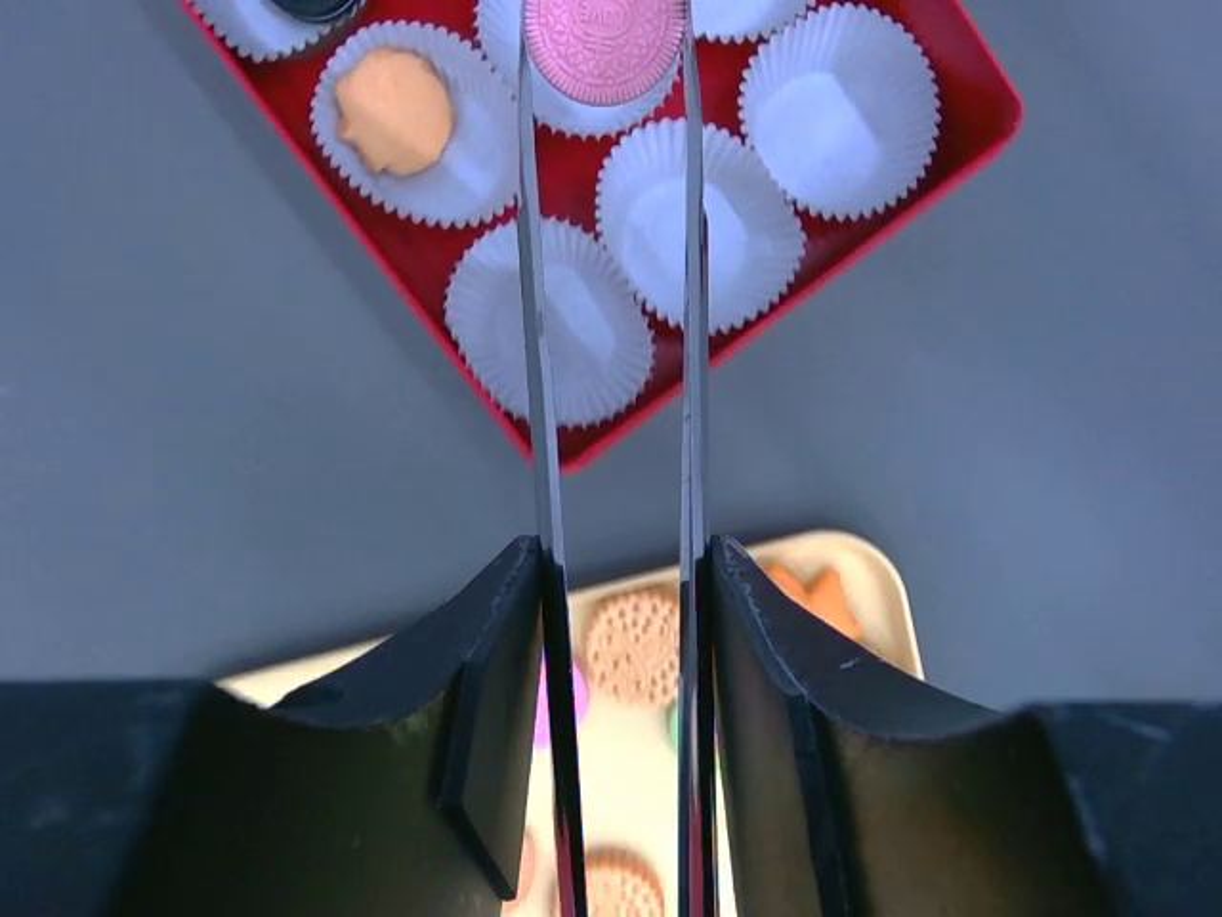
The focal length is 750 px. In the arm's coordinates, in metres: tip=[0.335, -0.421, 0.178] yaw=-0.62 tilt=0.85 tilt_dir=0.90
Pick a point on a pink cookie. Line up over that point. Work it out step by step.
Pink cookie: at (606, 44)
Where the gripper would land: (608, 500)
Error right in the picture ≈ -0.001 m
Error up in the picture ≈ 0.171 m
Picture right, in the arm's axes = (cos(yaw), sin(yaw)) = (cos(-0.62), sin(-0.62)) = (0.814, -0.581)
Picture up, in the arm's axes = (-sin(yaw), cos(yaw)) = (0.581, 0.814)
Move = error right × picture right + error up × picture up = -0.001 × (0.814, -0.581) + 0.171 × (0.581, 0.814) = (0.099, 0.140) m
Goal = tip + move = (0.335, -0.421) + (0.099, 0.140) = (0.434, -0.281) m
Length of the move = √(0.099² + 0.140²) = 0.171 m
Lined up before the move (within 0.02 m)? 0.171 ≥ 0.02, so no
